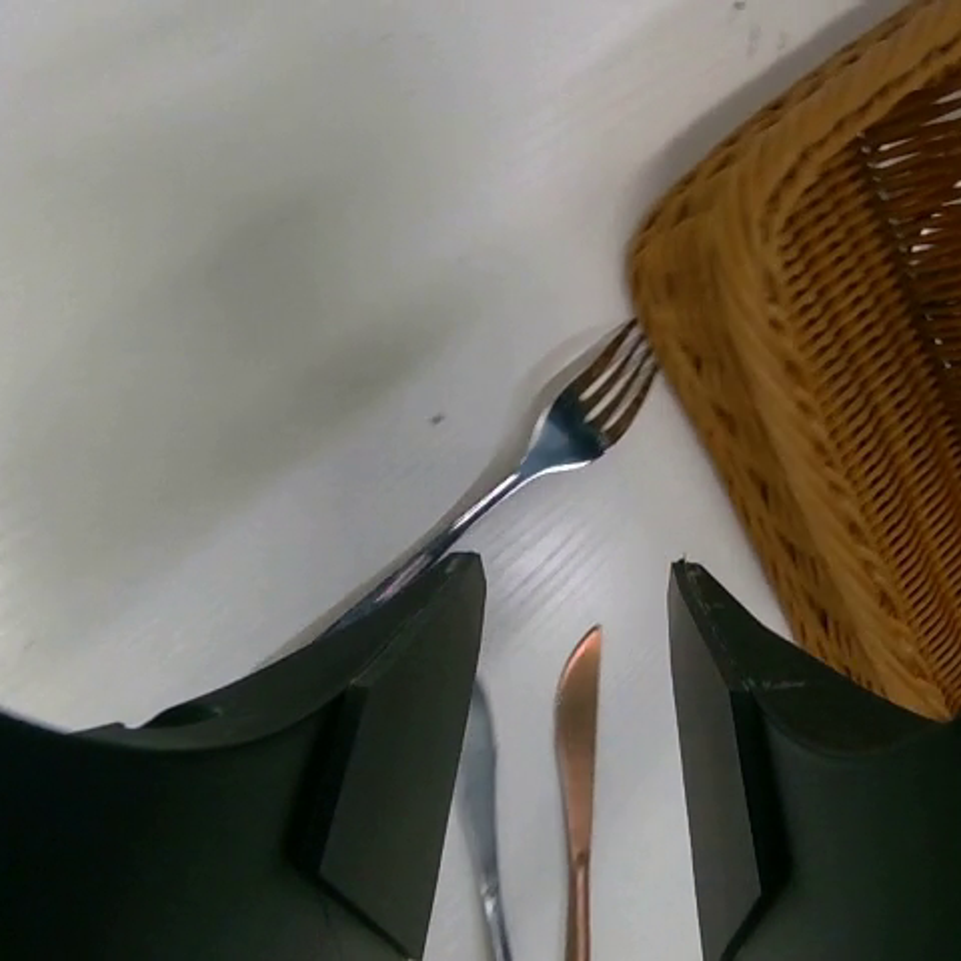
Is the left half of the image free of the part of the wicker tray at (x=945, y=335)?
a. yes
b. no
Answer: a
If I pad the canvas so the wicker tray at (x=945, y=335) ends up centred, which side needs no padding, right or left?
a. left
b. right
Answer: a
